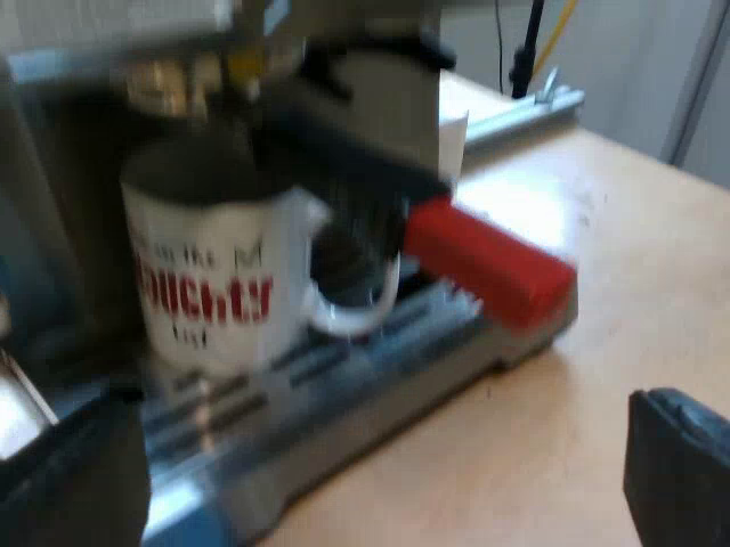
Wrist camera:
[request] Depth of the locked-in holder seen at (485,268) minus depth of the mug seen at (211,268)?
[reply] -0.112 meters
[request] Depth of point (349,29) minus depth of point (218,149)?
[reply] -0.088 meters
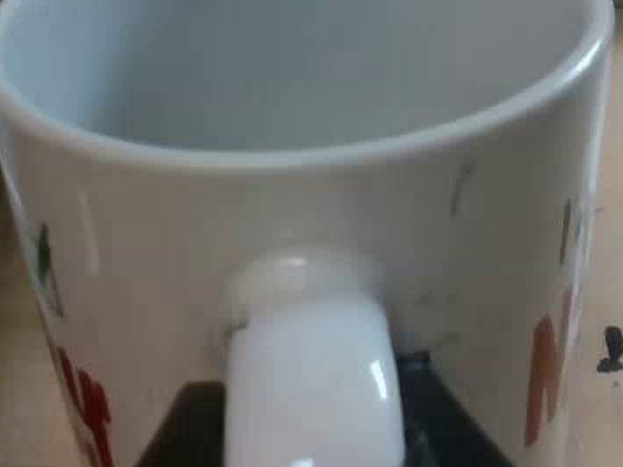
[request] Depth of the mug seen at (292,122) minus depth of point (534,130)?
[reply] 0.073 meters
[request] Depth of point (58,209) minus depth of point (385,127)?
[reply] -0.068 meters
